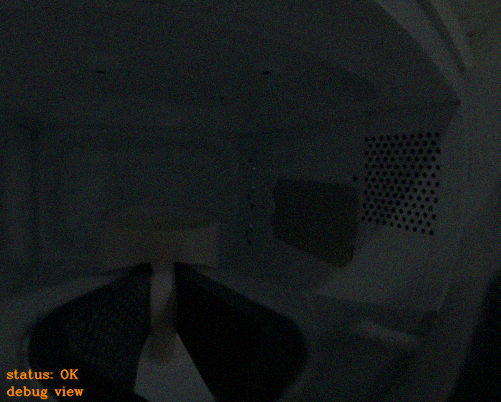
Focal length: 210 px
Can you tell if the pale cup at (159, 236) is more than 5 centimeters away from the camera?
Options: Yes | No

Yes

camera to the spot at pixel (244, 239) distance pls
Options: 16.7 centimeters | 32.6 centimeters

32.6 centimeters

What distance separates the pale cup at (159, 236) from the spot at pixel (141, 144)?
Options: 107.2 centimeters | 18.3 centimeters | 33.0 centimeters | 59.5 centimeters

18.3 centimeters

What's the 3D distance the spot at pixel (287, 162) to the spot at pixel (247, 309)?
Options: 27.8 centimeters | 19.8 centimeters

19.8 centimeters

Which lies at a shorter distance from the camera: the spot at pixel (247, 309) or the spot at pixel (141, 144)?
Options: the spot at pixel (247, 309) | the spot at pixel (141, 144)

the spot at pixel (247, 309)

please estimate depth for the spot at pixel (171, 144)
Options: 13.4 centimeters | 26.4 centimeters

26.4 centimeters

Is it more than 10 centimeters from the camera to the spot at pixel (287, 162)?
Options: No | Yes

Yes

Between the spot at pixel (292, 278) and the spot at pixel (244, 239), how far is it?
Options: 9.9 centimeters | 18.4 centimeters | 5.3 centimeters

9.9 centimeters

